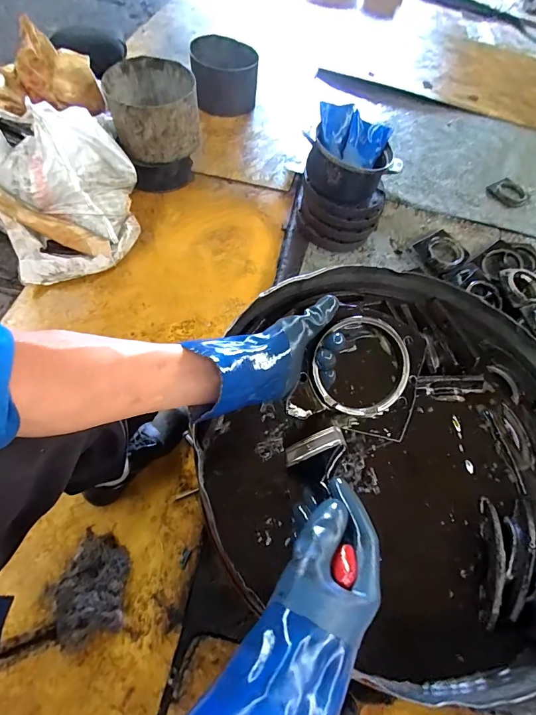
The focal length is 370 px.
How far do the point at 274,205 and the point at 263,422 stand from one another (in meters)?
0.988

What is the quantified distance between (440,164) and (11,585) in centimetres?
189.6

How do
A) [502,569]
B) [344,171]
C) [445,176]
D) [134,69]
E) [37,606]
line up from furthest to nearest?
[445,176]
[134,69]
[344,171]
[37,606]
[502,569]

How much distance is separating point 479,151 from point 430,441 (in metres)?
1.562

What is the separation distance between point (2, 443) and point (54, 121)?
3.547 feet

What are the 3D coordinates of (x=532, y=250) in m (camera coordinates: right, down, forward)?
(0.861, -0.349, 1.216)

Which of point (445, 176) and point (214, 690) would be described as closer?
point (214, 690)

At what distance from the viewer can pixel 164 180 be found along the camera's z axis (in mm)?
1337

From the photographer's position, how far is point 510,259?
1193 millimetres

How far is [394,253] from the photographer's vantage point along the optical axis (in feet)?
4.107

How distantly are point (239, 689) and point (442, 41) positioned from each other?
286.5cm

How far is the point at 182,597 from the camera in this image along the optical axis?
0.734 metres

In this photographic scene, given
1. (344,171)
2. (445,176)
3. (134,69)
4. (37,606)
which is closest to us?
(37,606)

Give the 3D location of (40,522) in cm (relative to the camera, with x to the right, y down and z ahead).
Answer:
(-46.6, 33.9, 76.6)

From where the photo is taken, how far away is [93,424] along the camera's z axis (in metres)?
0.360

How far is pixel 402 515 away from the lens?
510mm

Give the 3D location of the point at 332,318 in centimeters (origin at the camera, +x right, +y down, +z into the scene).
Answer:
(7.8, -4.7, 44.8)

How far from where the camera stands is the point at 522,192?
1.462 m

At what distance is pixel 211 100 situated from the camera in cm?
151.3

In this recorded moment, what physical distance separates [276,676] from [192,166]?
148.5 centimetres

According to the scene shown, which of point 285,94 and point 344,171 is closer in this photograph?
point 344,171

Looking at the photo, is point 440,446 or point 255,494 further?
point 440,446

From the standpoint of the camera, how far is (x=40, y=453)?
0.389m
